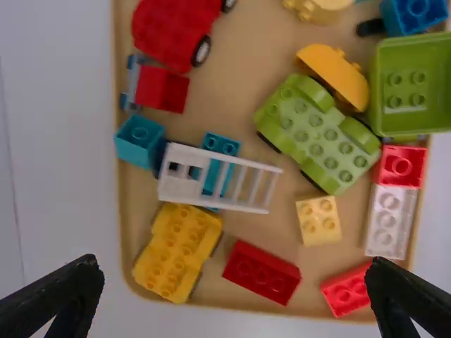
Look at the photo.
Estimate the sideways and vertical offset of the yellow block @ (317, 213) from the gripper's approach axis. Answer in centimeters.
7.3 centimeters right, then 6.2 centimeters down.
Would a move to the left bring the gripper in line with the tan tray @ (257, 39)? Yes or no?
No.
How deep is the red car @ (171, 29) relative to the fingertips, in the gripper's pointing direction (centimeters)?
17.6 centimeters.
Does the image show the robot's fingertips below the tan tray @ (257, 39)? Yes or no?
Yes.
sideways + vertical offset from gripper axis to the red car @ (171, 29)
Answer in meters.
0.049 meters left, then 0.078 meters up.
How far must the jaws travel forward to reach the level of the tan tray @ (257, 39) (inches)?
7.5 inches.
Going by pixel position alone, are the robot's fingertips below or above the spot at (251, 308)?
Above.
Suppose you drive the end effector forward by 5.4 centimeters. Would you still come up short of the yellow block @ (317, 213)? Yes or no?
Yes.
